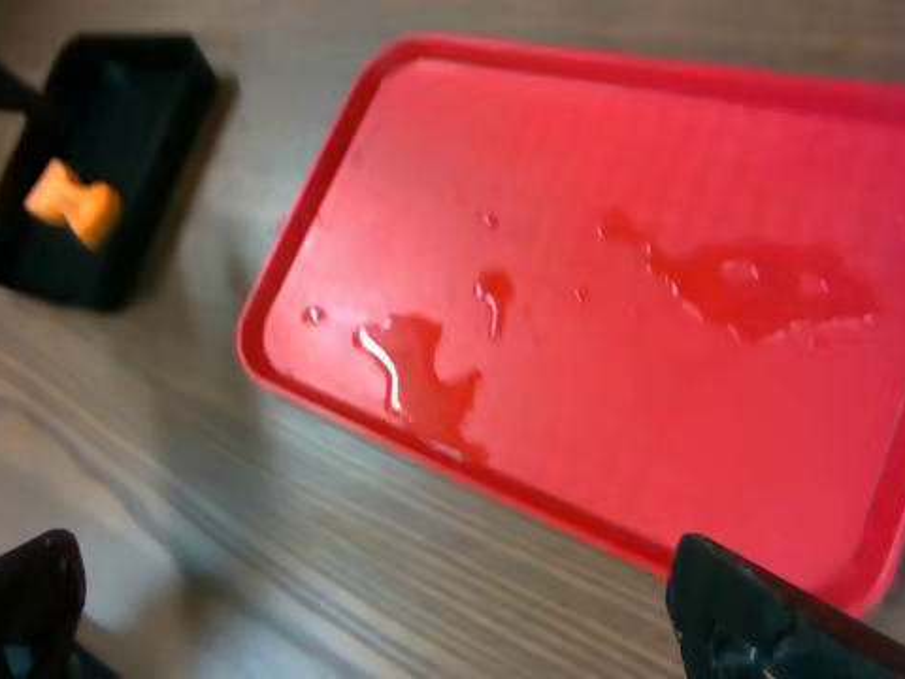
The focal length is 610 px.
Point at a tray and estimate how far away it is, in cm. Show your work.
Location: (617, 293)
Edge pixels: (567, 530), (661, 63)
Size in the image = sqrt((661 - 567)^2 + (530 - 63)^2) = 476 px
Actual size: about 30.7 cm
Distance from the camera = focal length * actual size / size in the image = 610 * 30.7 / 476 = 39.3 cm
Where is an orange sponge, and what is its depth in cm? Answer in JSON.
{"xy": [68, 204], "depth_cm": 55.4}
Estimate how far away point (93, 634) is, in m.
0.45
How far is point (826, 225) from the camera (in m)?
0.35
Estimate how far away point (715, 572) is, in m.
0.08
